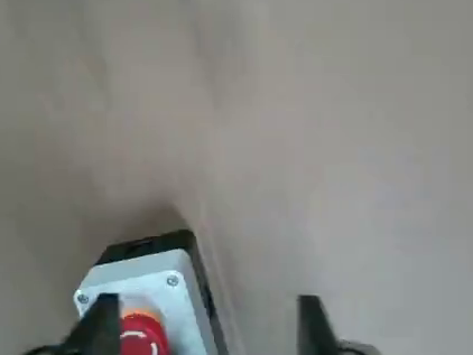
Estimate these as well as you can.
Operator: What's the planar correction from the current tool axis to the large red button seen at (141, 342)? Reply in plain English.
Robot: Jog 4.7 centimetres to the left and 6.2 centimetres down.
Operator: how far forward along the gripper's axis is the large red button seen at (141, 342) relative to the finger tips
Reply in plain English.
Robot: 8.9 centimetres from the fingertips.
